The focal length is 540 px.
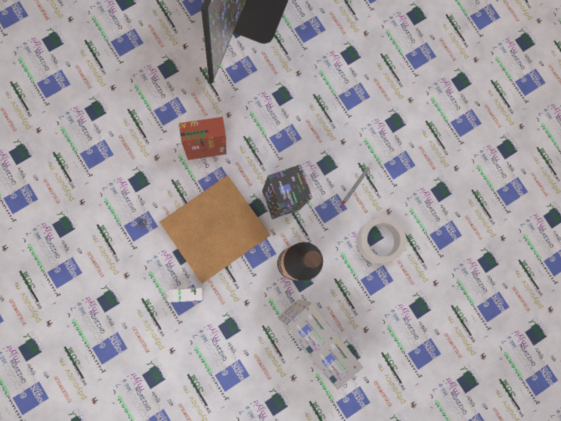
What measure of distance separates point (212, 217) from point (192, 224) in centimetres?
4.8

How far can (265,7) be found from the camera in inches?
52.06

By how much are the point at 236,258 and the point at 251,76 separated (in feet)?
1.440

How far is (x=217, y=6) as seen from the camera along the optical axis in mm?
953

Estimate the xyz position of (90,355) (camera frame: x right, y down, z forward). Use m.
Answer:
(-0.423, 0.322, 1.197)

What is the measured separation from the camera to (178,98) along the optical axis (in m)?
1.286

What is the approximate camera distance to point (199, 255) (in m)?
1.225

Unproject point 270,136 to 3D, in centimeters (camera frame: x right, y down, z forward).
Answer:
(-2.5, -17.6, 129.5)

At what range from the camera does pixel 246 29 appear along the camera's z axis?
131.1 cm

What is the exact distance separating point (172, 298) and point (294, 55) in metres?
0.646

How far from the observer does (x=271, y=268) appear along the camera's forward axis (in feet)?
4.126

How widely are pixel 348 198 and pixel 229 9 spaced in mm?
499

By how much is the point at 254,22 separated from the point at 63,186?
0.598 meters

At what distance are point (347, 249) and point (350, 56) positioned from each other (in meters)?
0.470

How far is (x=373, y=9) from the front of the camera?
1.358m

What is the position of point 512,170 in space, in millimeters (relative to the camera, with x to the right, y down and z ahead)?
(561, -96, 1340)

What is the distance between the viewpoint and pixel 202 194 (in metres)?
1.242

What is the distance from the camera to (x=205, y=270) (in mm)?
1222
